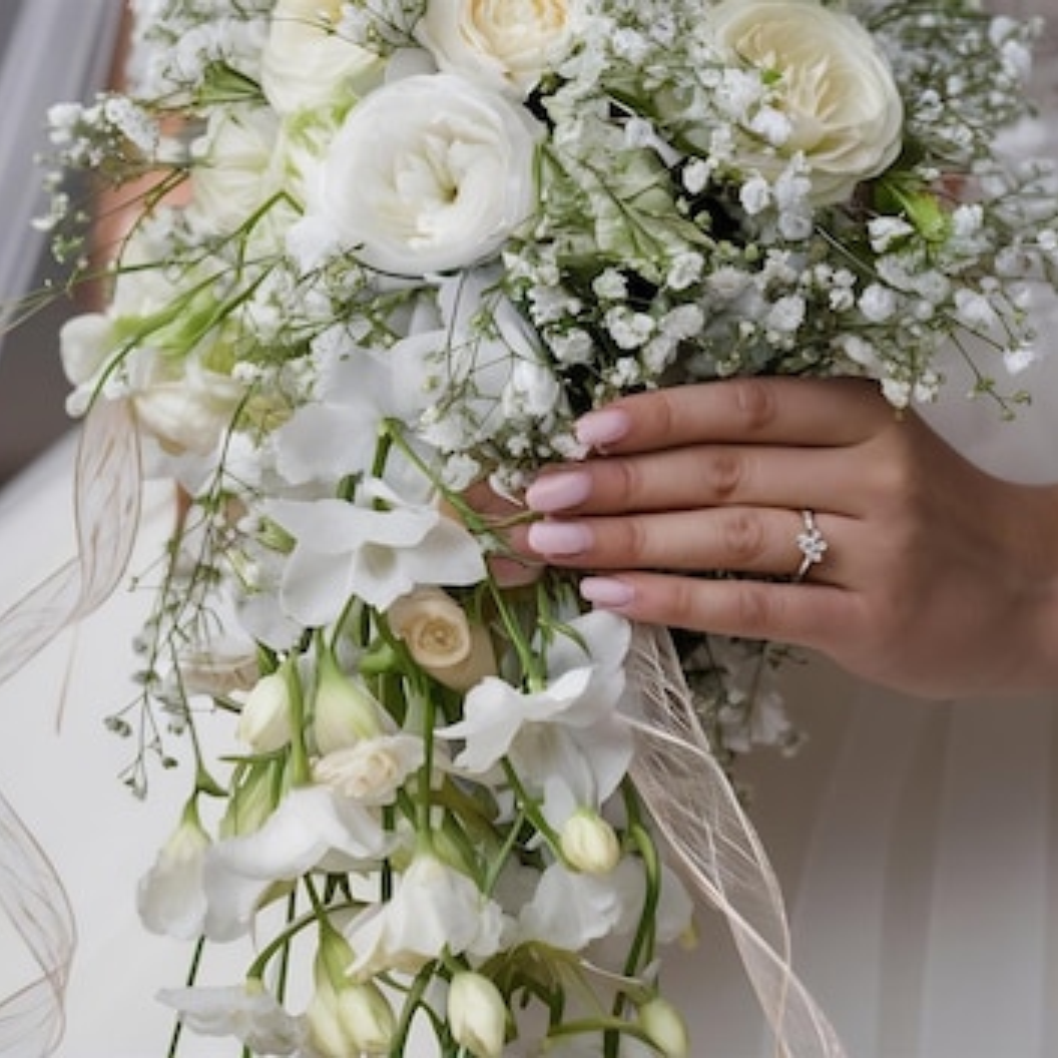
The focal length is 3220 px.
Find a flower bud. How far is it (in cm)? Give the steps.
Position in the image: (443, 638)
Opposite edges: (398, 599), (494, 674)
Apparent size = √((494 - 398)² + (674 - 599)²) = 122 px
Real size ≈ 3.1 cm
Depth = focal length × real size / apparent size = 3220 × 3.1 / 122 = 81.8 cm
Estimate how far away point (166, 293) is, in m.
0.889
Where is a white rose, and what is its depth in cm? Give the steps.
Position in the image: (431, 175)
Opposite edges: (329, 217), (539, 127)
Apparent size = √((539 - 329)² + (217 - 127)²) = 228 px
Real size ≈ 5.9 cm
Depth = focal length × real size / apparent size = 3220 × 5.9 / 228 = 83.3 cm
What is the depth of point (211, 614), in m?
0.884
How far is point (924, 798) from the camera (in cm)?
100.8
